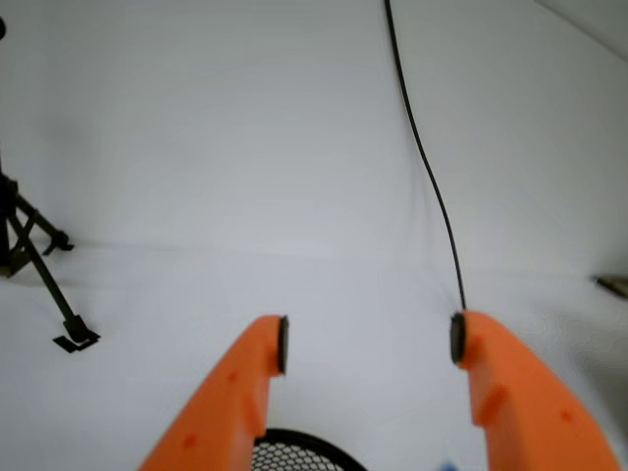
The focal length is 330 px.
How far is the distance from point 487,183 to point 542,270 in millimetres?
247

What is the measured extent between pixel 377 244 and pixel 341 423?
302 millimetres

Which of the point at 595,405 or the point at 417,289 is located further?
the point at 417,289

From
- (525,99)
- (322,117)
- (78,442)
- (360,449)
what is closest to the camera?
(78,442)

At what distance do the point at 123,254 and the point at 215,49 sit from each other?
0.811 feet

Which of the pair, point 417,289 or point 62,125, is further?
point 417,289

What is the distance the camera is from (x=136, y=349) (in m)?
0.267

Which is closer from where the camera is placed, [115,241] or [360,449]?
[360,449]

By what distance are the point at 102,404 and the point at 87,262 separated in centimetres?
19.0

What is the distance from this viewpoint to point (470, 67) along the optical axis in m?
0.467

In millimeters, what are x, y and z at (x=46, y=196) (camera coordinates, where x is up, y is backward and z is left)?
(46, -348, 290)

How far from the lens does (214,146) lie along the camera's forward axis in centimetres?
38.7

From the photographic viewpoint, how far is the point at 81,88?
325 millimetres

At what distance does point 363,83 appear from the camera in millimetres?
423

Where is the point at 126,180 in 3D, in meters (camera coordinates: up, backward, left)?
(0.067, -0.368, 0.218)

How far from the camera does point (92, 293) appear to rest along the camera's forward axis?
31.2 centimetres

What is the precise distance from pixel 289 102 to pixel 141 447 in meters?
0.358

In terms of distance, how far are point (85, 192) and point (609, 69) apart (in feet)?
2.632

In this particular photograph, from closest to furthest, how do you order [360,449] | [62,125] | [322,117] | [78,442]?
[78,442] < [360,449] < [62,125] < [322,117]

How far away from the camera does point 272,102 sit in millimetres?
392

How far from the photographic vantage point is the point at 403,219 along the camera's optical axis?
52.0cm

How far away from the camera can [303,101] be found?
1.329ft

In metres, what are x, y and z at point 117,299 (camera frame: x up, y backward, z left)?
(-0.055, -0.314, 0.194)
